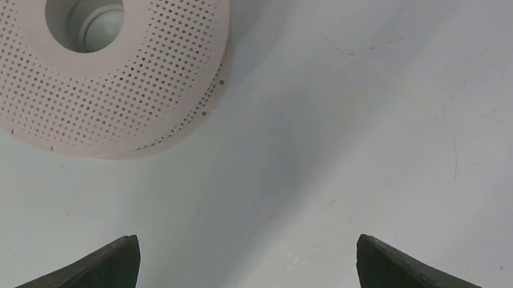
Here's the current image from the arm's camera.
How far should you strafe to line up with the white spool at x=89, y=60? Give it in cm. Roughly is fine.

I'd say 11 cm left.

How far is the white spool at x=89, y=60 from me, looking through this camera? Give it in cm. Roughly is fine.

Looks like 26 cm.

